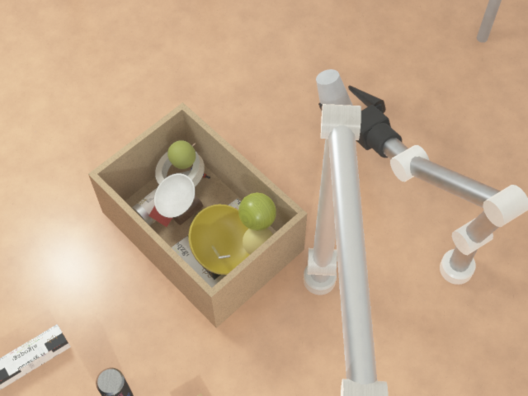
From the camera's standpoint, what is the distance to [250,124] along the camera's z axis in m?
1.96

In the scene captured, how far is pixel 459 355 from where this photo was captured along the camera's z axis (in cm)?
168.7

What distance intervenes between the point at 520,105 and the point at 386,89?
0.32 m

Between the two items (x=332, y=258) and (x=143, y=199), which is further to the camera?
(x=143, y=199)

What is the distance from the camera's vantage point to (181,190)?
173.5 centimetres

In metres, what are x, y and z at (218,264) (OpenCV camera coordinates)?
(-0.097, 0.140, 1.743)

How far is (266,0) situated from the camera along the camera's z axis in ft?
7.07

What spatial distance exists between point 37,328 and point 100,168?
1.178 ft

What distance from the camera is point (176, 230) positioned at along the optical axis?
1825 mm

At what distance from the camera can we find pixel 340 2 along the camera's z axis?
7.048 ft

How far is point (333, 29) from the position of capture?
6.907ft

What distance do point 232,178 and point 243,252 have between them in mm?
170

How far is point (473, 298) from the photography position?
1.75 meters

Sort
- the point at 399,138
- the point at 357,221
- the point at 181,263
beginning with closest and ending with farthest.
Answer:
the point at 357,221 → the point at 181,263 → the point at 399,138

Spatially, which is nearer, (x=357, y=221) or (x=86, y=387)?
(x=357, y=221)

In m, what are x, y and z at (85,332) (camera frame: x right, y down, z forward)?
(-0.372, 0.279, 1.715)

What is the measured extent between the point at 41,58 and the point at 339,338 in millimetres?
1023

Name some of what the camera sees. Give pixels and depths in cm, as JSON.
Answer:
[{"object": "cup", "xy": [332, 88], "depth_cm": 185.2}]
